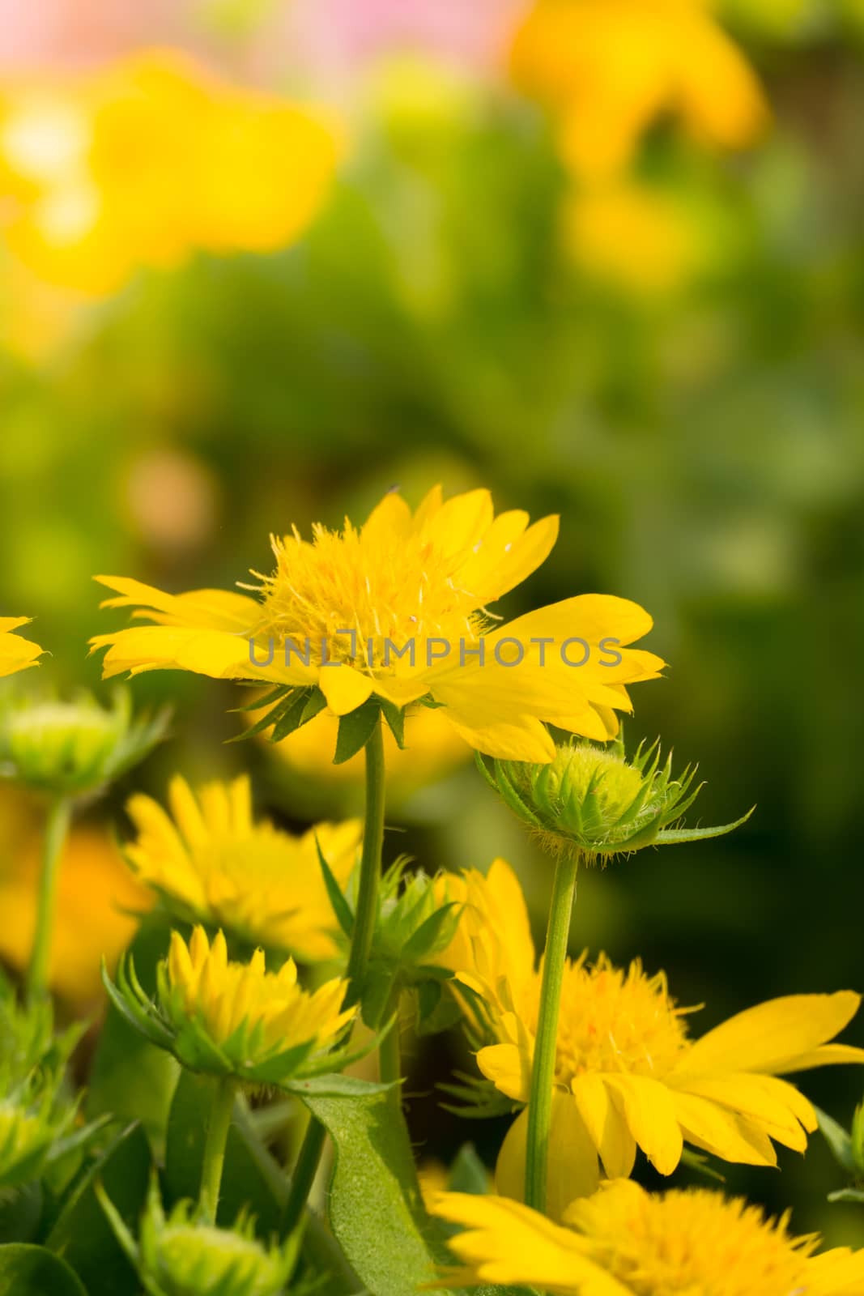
Q: i need the depth for point 397,564
A: About 32.2 centimetres.
Q: How far away does the yellow daisy-like flower near 407,628 sit from the point where this was shot?
A: 31.7 centimetres.
Q: What is the Euclidean distance between point 397,564 and point 542,692?
A: Somewhere around 4.5 centimetres.
Q: distance camera the green flower bud near 600,800
A: Roughly 28.4 centimetres.
Q: What depth would a depth sensor at the camera report for the green stem near 356,962?
A: Approximately 28.4 centimetres.
Q: Using depth, how far is the yellow flower petal near 649,1119 from the green flower bud near 600,800?
A: Looks like 3.8 centimetres.
